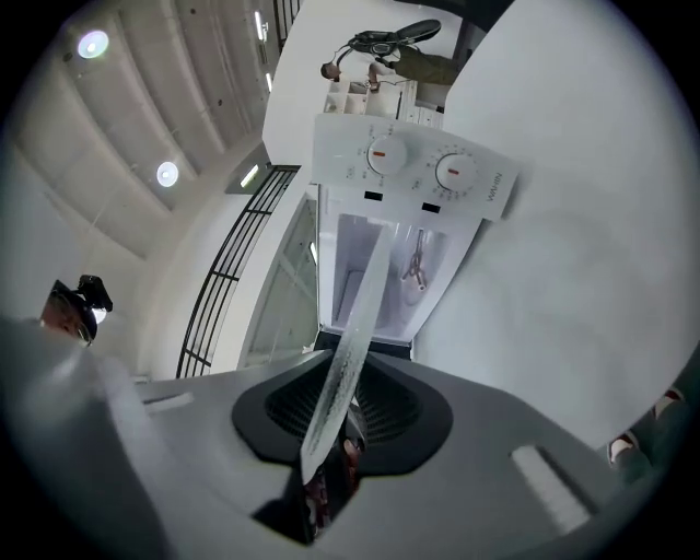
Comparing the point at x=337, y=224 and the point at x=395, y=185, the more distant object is the point at x=337, y=224.
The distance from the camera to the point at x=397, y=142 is 12 cm.
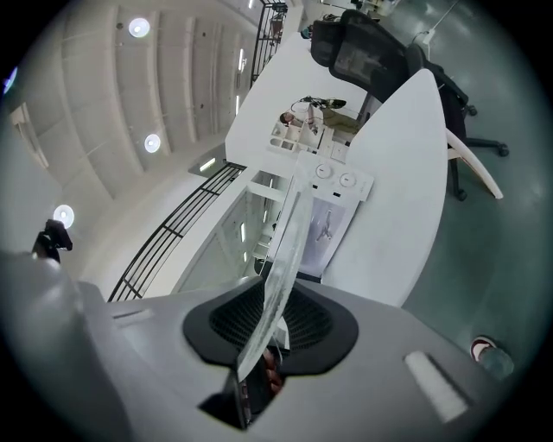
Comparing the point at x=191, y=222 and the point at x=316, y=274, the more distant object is the point at x=191, y=222.
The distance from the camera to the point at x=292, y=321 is 9 cm.
